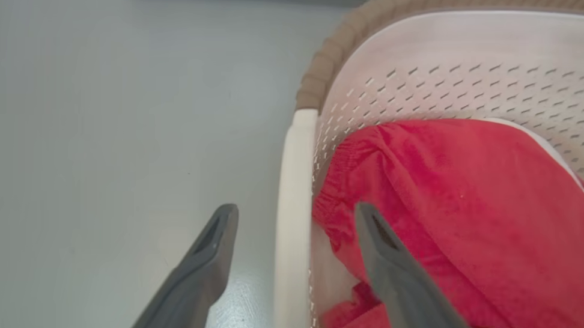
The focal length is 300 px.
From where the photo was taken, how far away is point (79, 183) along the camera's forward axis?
0.23 meters

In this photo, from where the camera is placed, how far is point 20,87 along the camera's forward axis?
0.767ft

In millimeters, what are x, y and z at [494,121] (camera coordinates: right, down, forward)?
(136, -29, 190)

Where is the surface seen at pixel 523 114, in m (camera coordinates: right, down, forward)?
(0.156, -0.034, 0.188)

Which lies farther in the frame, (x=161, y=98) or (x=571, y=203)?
(x=161, y=98)

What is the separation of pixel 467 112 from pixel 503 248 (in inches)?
3.42

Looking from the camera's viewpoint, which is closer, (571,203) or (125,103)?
(571,203)

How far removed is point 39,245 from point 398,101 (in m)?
0.28

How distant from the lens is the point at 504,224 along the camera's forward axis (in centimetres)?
16.0

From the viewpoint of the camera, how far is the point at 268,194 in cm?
22.2

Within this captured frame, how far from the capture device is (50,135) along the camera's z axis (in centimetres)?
23.3

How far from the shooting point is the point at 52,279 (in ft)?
0.70

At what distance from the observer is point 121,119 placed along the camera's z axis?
0.769 feet

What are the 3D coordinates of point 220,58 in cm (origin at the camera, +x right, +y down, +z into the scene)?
(-5.7, -8.4, 23.3)

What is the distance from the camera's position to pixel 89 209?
223 mm

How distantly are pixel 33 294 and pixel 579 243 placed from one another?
1.212 feet

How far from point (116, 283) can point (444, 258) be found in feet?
0.74

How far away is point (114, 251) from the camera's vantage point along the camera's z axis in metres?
0.22

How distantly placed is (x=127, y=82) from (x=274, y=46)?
0.399 ft

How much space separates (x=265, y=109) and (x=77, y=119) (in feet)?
0.50
